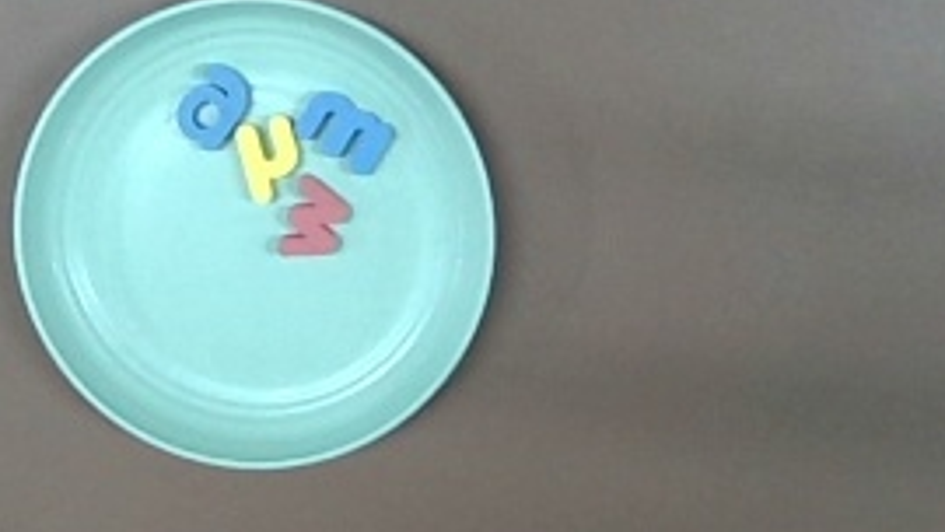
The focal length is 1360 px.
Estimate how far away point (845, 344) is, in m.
0.601
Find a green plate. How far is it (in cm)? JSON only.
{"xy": [232, 344], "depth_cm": 59.2}
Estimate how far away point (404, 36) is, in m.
0.568
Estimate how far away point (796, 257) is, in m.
0.591
